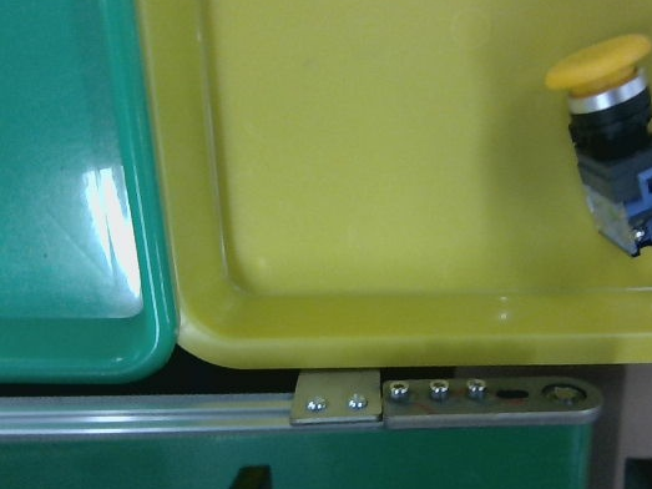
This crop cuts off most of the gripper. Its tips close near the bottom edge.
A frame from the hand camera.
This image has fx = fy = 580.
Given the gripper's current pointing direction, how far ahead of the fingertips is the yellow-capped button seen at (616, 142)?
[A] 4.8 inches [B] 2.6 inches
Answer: [B]
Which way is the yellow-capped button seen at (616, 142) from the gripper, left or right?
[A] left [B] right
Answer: [B]
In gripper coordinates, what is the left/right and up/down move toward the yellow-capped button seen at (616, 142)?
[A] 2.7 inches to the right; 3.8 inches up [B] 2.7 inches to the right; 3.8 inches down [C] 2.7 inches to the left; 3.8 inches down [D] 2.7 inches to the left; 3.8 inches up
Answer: [A]
